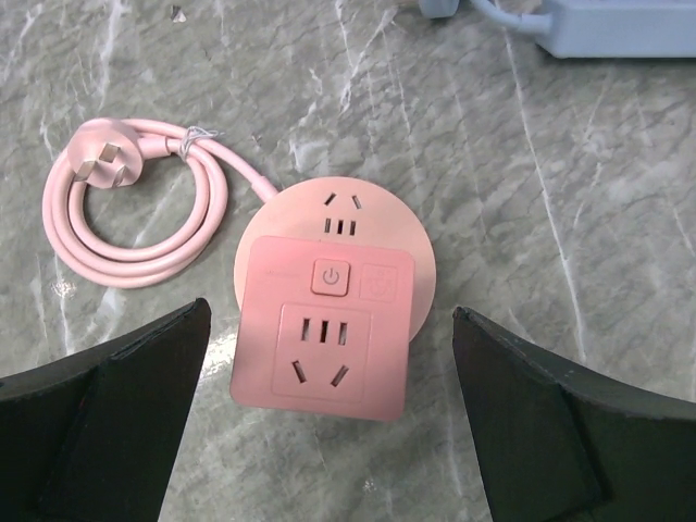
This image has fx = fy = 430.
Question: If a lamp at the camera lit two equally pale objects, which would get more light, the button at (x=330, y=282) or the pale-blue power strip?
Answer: the button

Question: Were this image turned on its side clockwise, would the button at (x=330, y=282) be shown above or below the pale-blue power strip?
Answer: above

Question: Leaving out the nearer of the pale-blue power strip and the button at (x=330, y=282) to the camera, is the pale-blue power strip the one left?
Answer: yes

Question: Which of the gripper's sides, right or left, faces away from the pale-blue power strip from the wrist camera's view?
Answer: left

